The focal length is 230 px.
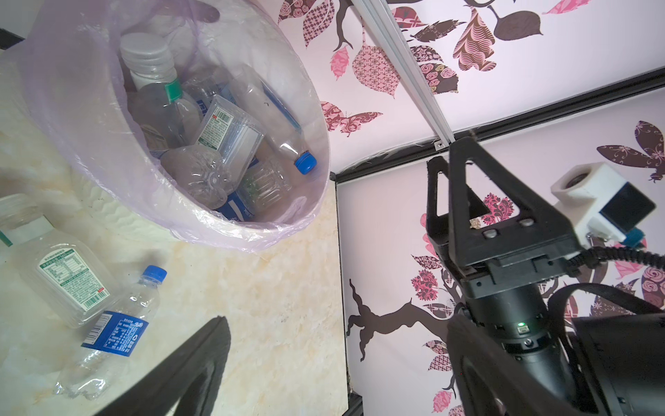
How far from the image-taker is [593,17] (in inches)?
14.69

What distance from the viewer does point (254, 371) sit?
0.505 m

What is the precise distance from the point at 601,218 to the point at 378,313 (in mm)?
718

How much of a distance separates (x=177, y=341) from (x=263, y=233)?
33.4cm

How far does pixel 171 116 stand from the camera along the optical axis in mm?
257

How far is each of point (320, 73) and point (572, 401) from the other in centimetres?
52.6

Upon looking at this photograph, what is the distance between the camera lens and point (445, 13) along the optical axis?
362 mm

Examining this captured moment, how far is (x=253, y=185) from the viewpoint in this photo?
0.346m

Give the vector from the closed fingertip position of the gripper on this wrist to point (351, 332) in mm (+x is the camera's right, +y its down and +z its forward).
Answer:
(55, 402, 744)

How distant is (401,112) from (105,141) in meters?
0.591

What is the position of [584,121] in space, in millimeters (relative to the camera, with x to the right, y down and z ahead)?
(607, -174, 566)

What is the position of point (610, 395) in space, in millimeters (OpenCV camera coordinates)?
(175, 118, 149)

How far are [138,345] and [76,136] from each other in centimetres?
34.8

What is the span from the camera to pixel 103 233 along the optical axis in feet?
1.165

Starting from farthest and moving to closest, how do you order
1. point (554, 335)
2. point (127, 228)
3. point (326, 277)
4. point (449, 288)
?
1. point (326, 277)
2. point (449, 288)
3. point (127, 228)
4. point (554, 335)

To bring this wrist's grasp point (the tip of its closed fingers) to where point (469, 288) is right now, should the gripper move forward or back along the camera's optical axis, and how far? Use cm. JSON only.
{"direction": "forward", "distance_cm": 6.9}

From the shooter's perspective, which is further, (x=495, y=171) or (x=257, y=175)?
(x=257, y=175)

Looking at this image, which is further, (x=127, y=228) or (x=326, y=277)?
(x=326, y=277)

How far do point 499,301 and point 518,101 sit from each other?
594 mm

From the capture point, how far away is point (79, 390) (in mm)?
308

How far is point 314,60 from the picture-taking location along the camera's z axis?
44.3cm

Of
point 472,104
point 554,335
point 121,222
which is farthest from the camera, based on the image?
point 472,104

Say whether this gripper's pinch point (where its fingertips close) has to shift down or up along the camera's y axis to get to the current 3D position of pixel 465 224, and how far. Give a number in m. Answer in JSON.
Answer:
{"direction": "up", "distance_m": 0.035}

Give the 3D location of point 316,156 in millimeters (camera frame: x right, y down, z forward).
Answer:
(-32, -62, 373)

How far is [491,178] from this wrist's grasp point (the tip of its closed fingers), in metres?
0.136

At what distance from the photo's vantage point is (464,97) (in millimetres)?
559

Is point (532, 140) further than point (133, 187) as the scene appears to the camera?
Yes
